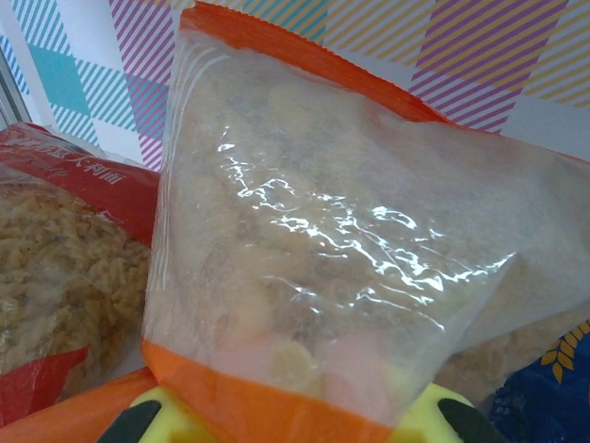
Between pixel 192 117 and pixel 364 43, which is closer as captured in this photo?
pixel 192 117

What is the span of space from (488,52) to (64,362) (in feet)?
1.135

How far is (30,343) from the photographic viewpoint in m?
0.145

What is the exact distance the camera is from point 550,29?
27.0 cm

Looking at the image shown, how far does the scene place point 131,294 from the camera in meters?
0.183

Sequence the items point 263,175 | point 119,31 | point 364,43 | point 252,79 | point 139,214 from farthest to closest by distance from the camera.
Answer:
point 119,31 → point 364,43 → point 139,214 → point 252,79 → point 263,175

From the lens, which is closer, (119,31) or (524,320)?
(524,320)

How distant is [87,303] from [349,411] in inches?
5.90

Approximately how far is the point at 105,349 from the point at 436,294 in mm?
150

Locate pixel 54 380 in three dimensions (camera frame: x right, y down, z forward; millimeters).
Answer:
(-94, 62, 142)

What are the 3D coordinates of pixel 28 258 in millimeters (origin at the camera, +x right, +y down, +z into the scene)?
(-124, 17, 170)

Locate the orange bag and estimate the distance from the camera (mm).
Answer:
(326, 231), 155 mm

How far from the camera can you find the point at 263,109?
17.6 centimetres

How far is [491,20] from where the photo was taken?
0.281 metres

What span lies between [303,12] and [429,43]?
115 mm

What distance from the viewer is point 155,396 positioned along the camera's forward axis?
6.4 centimetres

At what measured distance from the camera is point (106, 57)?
46.7 centimetres

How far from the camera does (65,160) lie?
209mm
